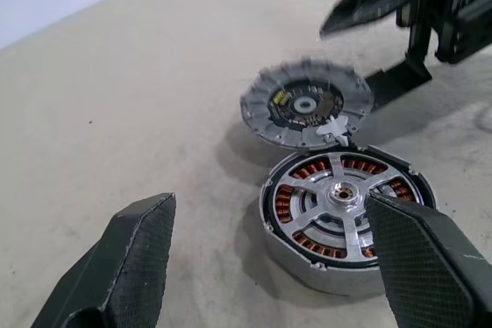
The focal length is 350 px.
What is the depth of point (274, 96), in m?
0.239
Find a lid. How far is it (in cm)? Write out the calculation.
Pixel: (306, 104)
Endpoints: (241, 104), (372, 104)
Size in the image = 372 - 241 = 131 px
Actual size ≈ 8.6 cm
Depth = focal length * actual size / size in the image = 350 * 8.6 / 131 = 23.0 cm
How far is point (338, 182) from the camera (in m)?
0.193
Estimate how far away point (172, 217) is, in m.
0.105
